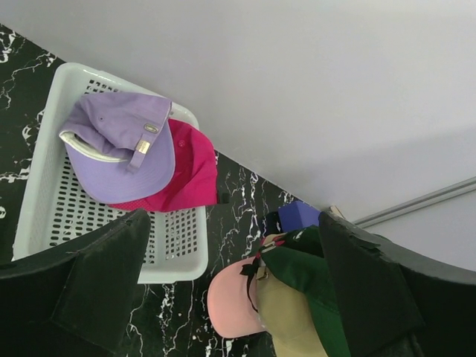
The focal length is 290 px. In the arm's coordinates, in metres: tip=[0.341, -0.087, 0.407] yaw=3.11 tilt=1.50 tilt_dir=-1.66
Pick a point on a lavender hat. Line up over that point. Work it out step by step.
Lavender hat: at (116, 135)
Spot straight below the gripper: (53, 318)
Offset right in the picture: about -0.016 m (as if seen from straight overhead; perspective puts the point's pixel right of the landing spot)
Offset up in the picture: about 0.266 m
Picture right, in the arm's axes = (cos(yaw), sin(yaw)) = (cos(3.11), sin(3.11)) = (-1.000, 0.032)
Picture up, in the arm's axes = (-sin(yaw), cos(yaw)) = (-0.032, -1.000)
Move = offset right * picture right + offset up * picture up = -0.016 * (-1.000, 0.032) + 0.266 * (-0.032, -1.000) = (0.007, -0.267) m
New position = tip + move = (0.341, -0.087) + (0.007, -0.267) = (0.348, -0.354) m
Distance to move = sqrt(0.007^2 + (-0.267)^2) = 0.267 m
Lined up before the move (within 0.02 m)? 0.267 >= 0.02, so no
